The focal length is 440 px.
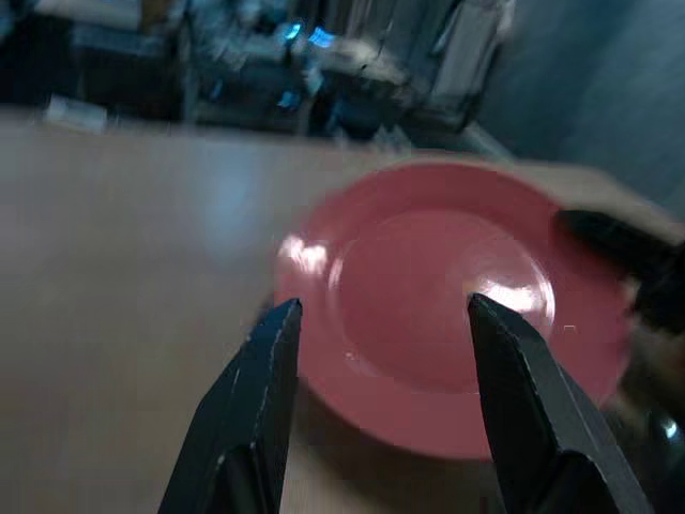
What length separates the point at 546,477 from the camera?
66 mm

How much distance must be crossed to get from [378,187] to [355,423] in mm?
167

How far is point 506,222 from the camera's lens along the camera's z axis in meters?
0.32

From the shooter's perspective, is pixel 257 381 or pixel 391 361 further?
pixel 391 361

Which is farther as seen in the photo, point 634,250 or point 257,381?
point 634,250

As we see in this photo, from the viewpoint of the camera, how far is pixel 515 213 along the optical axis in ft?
1.05

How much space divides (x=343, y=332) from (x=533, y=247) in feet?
0.47

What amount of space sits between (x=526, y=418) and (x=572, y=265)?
0.25 m

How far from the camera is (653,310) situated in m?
0.26

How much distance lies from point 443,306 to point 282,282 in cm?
10.0

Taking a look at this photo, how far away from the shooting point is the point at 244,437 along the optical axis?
0.216ft

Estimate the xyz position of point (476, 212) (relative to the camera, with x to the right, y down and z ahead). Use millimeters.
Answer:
(95, -32, 326)

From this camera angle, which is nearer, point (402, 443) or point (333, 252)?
point (402, 443)

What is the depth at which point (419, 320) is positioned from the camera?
0.27m

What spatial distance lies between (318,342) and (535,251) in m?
0.16

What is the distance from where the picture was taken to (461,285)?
0.28m

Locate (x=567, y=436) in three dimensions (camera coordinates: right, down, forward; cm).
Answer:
(3.2, 2.7, 6.5)

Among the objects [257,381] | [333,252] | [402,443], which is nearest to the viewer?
[257,381]

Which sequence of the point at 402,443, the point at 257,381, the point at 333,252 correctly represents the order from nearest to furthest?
the point at 257,381 < the point at 402,443 < the point at 333,252

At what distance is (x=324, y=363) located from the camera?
0.25 m

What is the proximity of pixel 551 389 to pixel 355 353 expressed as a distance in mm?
201

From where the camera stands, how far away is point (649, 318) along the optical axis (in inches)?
10.47

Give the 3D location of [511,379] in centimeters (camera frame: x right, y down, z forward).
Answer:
(3.0, 2.2, 8.0)
